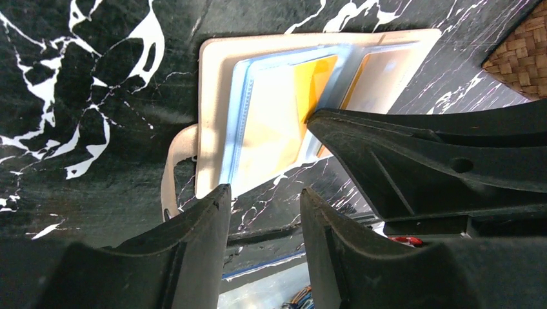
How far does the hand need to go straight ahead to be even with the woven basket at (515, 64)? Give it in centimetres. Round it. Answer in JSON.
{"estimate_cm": 15}

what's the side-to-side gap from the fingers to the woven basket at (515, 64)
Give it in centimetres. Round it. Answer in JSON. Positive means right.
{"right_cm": 23}

